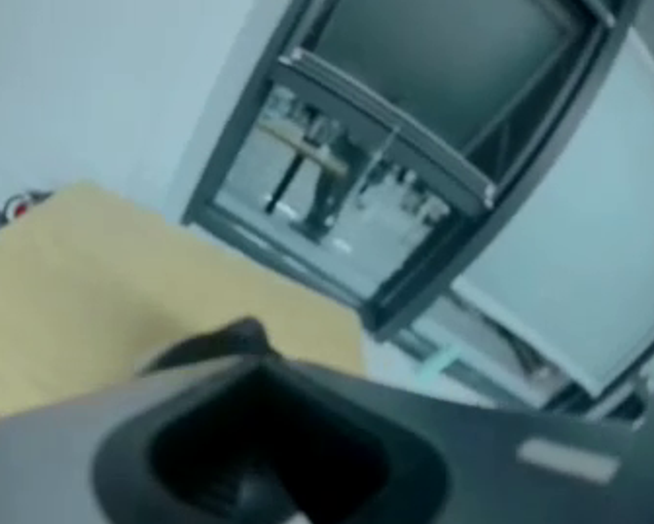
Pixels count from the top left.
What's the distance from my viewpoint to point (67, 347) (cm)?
approx. 23.2 cm
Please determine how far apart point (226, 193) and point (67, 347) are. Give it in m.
approx. 1.081 m
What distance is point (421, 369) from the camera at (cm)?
approx. 126.9 cm
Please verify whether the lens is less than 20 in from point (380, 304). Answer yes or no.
no
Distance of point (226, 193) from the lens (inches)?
approx. 48.0 in
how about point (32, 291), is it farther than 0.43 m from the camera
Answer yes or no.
no
